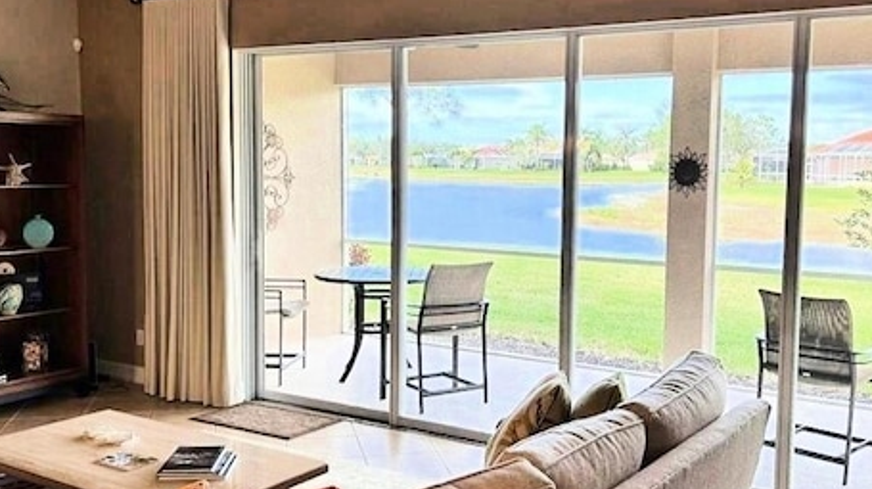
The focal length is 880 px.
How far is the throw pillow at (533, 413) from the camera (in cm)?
250.6
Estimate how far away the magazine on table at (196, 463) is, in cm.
300.1
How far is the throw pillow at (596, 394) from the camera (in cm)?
258.0
